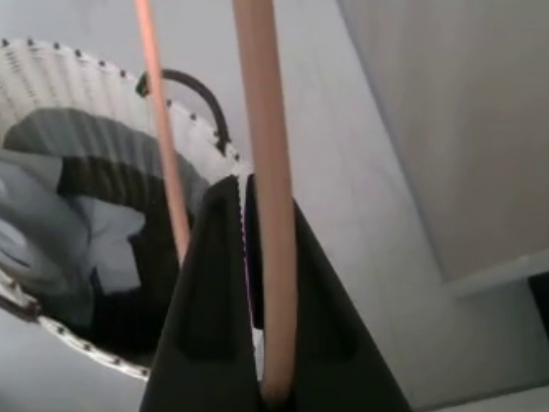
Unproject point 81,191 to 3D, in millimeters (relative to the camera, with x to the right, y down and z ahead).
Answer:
(-388, -29, 1037)

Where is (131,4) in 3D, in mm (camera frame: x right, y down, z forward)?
(-341, -483, 1239)

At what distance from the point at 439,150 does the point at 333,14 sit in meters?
0.470

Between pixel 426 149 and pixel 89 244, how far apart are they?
2.505 feet

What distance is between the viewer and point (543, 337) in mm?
1290

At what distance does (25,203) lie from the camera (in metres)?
0.658

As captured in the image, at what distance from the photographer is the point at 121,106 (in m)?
0.762

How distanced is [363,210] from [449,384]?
412 mm

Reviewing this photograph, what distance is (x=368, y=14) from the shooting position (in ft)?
4.455

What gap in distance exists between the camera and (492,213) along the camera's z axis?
3.691 feet

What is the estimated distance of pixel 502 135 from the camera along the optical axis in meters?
1.087

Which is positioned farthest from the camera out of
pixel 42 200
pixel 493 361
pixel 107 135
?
pixel 493 361

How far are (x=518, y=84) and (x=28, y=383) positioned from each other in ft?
3.488

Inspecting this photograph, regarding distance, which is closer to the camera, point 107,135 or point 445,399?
point 107,135

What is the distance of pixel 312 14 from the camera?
1.396 meters

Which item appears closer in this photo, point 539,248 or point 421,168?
point 539,248

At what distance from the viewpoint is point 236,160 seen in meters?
0.693

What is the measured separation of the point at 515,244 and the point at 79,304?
0.831 m

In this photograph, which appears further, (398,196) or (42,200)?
(398,196)

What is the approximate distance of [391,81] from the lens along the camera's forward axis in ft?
4.316

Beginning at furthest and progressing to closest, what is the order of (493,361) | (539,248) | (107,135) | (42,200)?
1. (493,361)
2. (539,248)
3. (107,135)
4. (42,200)

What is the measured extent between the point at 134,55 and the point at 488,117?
0.764 m

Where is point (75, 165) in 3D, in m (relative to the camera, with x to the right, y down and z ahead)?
(-0.372, -0.076, 0.960)
